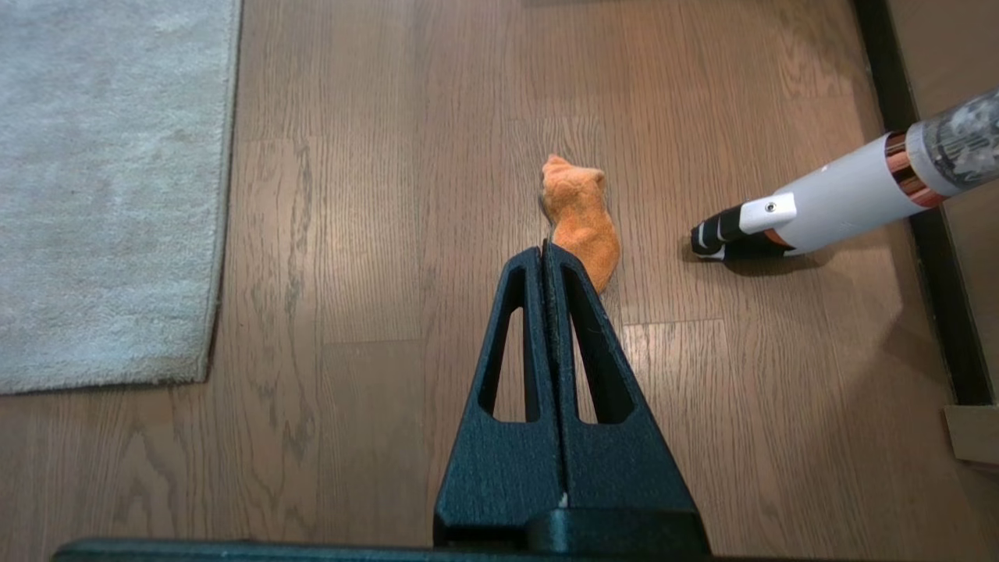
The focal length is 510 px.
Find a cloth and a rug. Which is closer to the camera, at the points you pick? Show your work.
Cloth: at (579, 214), depth ≈ 61.6 cm
Rug: at (101, 180), depth ≈ 70.4 cm
Comparison: 61.6 < 70.4
Answer: cloth
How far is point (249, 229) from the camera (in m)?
0.684
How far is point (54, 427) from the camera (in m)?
0.633
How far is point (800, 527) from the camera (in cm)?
56.5
